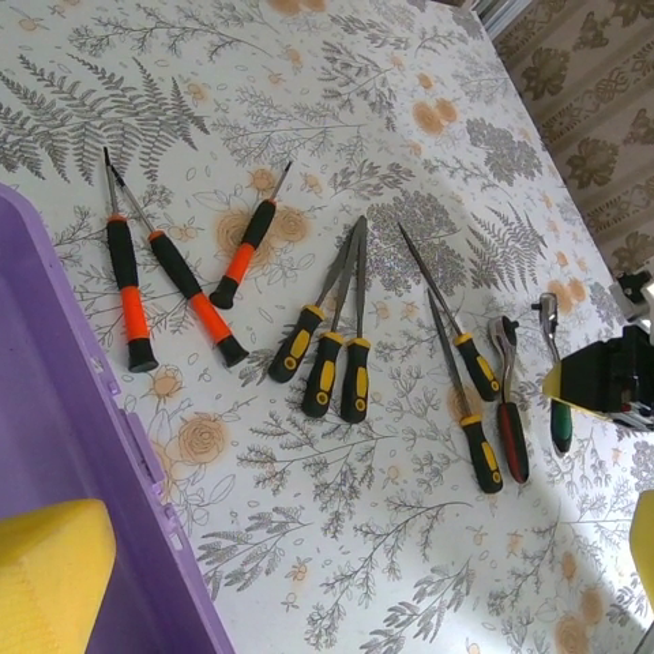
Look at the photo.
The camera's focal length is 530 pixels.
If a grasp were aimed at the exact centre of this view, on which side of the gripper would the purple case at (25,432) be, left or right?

left

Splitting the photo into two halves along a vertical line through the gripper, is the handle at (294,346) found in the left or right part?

left

